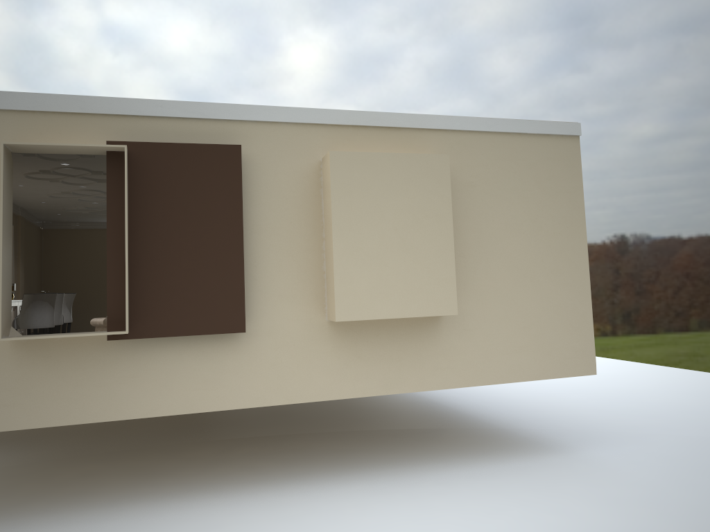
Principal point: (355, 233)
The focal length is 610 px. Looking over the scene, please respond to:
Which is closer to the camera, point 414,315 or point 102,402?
point 102,402

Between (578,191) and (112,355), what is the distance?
437cm

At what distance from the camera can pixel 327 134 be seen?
5.21m

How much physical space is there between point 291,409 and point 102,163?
13.3 feet

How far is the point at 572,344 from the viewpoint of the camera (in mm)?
5723

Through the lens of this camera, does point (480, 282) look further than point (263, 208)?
Yes

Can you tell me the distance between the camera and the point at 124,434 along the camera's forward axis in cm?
726

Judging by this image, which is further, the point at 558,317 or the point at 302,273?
the point at 558,317

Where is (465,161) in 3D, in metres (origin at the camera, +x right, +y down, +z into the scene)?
(1.00, -0.66, 5.58)

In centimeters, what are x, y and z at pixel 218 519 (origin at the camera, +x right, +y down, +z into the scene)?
(-98, 206, 442)

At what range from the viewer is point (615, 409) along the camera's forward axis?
24.9 ft

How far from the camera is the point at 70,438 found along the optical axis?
719 cm

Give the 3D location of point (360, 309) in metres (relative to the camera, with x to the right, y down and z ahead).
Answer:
(0.05, 0.61, 4.86)

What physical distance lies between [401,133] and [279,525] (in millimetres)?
3271

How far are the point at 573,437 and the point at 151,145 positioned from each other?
16.3ft

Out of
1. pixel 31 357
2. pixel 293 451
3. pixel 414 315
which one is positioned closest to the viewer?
pixel 31 357

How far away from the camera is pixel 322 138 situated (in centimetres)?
520

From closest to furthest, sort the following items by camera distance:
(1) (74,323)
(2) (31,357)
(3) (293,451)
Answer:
(2) (31,357)
(3) (293,451)
(1) (74,323)

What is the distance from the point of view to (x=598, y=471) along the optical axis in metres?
5.17

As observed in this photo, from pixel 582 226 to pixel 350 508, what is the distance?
3326 mm

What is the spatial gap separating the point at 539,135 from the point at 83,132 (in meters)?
3.99

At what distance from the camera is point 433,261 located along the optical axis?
5.08 meters

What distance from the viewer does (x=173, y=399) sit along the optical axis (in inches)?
183
